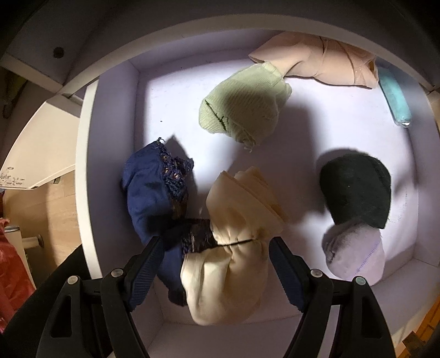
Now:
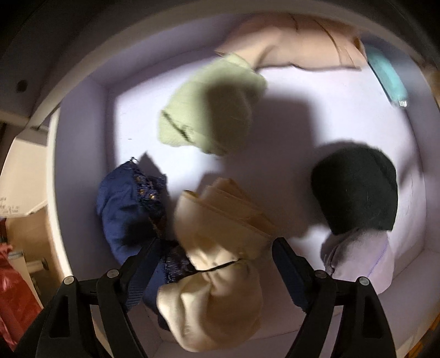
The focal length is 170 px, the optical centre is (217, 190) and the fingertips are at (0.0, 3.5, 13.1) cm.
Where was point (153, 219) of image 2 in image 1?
[174, 198]
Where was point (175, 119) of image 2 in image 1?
[215, 109]
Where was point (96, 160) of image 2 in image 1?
[125, 137]
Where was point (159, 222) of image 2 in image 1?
[181, 200]
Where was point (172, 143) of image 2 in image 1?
[210, 129]
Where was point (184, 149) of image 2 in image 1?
[216, 136]
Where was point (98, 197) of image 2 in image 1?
[124, 172]
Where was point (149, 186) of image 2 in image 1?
[174, 166]
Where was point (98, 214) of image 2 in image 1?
[123, 188]
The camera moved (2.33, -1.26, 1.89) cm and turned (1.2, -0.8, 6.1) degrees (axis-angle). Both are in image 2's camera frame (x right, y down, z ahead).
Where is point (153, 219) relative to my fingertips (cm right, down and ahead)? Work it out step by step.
In image 1: (174, 198)
Lens distortion: too large to triangulate
Depth by eye ≈ 13.8 cm
Right of the camera ≈ -5.6 cm
Down from the camera ≈ 2.6 cm
From the fingertips = (right, down, depth) - fingertips = (-5.6, 2.6, 13.8) - (0.0, 3.5, 13.1) = (-5.6, -0.9, 0.7) cm
Is that point where the fingertips would close? no
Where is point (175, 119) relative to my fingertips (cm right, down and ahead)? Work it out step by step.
In image 1: (215, 109)
Lens distortion: too large to triangulate
Depth by eye ≈ 13.8 cm
Right of the camera ≈ -3.8 cm
Down from the camera ≈ -6.2 cm
From the fingertips = (right, down, depth) - fingertips = (-3.8, -6.2, 13.8) - (0.0, 3.5, 13.1) = (-3.8, -9.7, 0.7) cm
Is that point where the fingertips would close? no
